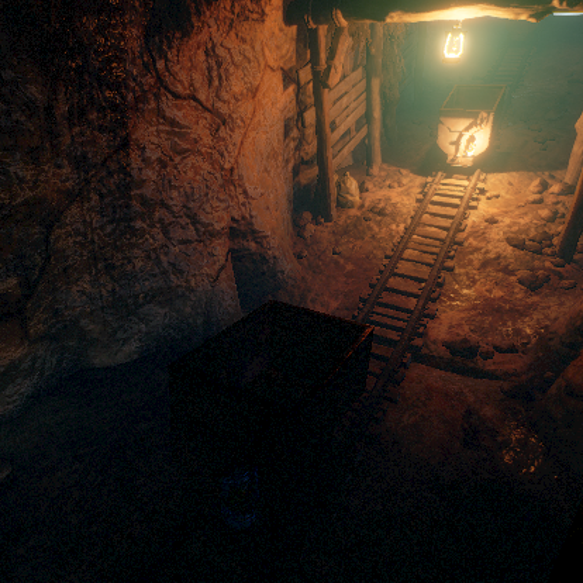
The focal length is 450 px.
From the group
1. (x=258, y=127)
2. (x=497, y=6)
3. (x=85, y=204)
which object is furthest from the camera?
(x=258, y=127)

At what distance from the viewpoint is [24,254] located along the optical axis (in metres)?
4.11

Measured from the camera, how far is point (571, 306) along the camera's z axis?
674 cm

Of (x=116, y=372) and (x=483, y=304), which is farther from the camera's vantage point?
(x=483, y=304)

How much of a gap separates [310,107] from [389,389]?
16.5 ft

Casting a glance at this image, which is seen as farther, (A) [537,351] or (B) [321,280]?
(B) [321,280]

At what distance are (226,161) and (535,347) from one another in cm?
492

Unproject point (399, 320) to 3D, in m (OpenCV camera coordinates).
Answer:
(1.62, 0.43, 6.94)

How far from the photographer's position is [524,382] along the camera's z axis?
19.0 ft

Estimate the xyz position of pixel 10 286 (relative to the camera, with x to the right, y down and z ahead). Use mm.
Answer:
(-2647, -49, 4112)

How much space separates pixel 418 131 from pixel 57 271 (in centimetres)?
1020

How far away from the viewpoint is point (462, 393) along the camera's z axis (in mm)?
5660

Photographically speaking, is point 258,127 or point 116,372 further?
point 258,127

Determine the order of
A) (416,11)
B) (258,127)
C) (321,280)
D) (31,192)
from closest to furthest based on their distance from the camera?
(31,192) → (416,11) → (258,127) → (321,280)

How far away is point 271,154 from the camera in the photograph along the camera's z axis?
7601mm

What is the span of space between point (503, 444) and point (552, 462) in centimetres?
47

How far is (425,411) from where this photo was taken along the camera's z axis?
5.29m

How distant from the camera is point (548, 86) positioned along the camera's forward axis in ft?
43.6

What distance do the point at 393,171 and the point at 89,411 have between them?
854 centimetres

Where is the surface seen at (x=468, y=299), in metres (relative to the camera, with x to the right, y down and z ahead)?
(2.75, 0.11, 7.21)

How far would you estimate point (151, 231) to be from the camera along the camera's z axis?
18.7ft

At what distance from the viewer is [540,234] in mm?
7794

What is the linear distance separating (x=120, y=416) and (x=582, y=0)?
698cm
